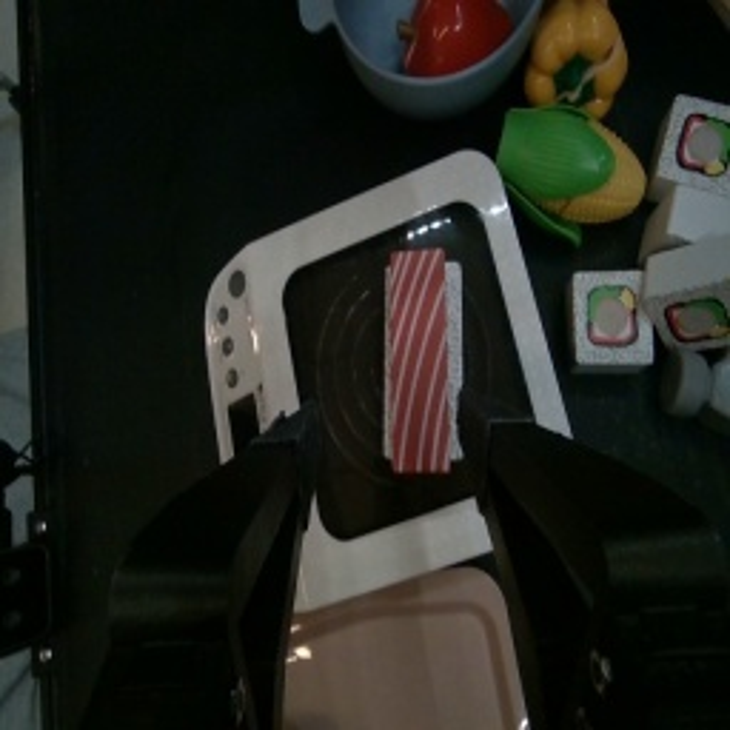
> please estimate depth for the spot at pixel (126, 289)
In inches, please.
12.0 inches, roughly.
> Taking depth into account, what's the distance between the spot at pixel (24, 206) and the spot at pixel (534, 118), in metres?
Looks like 0.355 metres.
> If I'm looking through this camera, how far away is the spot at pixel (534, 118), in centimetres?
23.3 centimetres, roughly.
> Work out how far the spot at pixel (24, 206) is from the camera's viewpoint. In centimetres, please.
32.8 centimetres.
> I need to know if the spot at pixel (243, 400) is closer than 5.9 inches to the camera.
No
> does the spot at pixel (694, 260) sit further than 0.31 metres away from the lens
No
